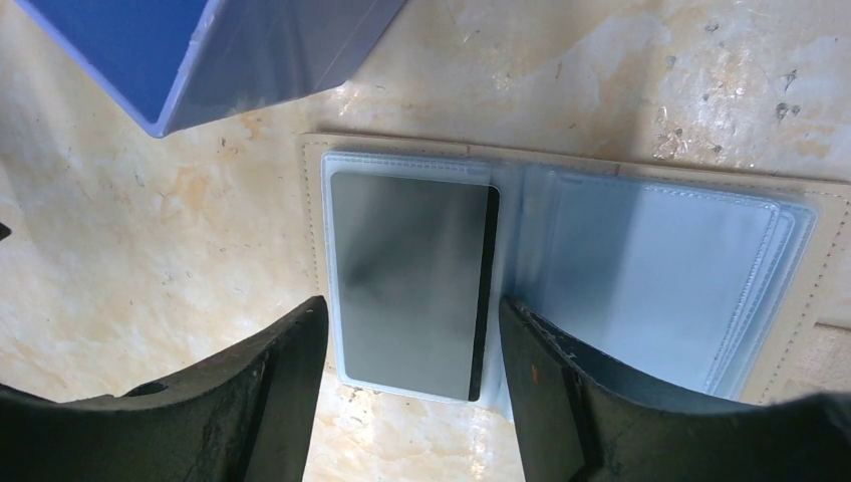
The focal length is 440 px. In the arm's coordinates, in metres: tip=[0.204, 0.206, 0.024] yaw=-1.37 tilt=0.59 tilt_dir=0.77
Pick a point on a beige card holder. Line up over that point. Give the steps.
Beige card holder: pixel (825, 195)
Where the gripper would land: (421, 294)
Gap right in the image ≈ 0.108 m
Gap up in the image ≈ 0.045 m
Image right, in the arm's axes = (cos(yaw), sin(yaw)) = (cos(-1.37), sin(-1.37)) = (0.199, -0.980)
Image up, in the arm's axes = (-sin(yaw), cos(yaw)) = (0.980, 0.199)
Move = gap right × image right + gap up × image up = 0.108 × (0.199, -0.980) + 0.045 × (0.980, 0.199) = (0.066, -0.097) m
Target = tip + move = (0.204, 0.206) + (0.066, -0.097) = (0.270, 0.109) m
Distance to move = √(0.066² + (-0.097)²) = 0.117 m
Lined up already (within 0.02 m)? 0.117 ≥ 0.02, so no
